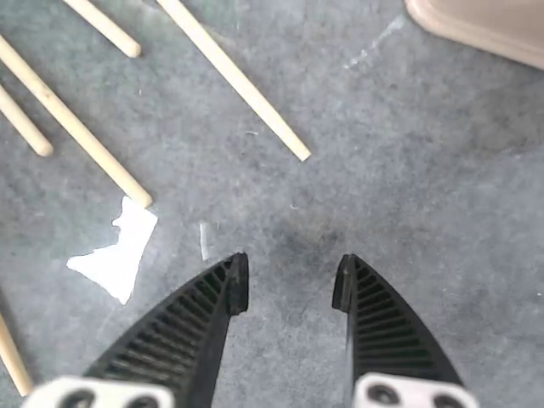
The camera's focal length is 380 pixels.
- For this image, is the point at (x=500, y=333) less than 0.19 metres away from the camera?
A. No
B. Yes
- B.
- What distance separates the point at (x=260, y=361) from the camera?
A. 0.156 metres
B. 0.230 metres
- A.
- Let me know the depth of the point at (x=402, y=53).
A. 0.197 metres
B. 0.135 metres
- B.
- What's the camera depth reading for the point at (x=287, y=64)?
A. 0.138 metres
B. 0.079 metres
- A.
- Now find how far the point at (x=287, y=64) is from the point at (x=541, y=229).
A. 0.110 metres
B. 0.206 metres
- A.
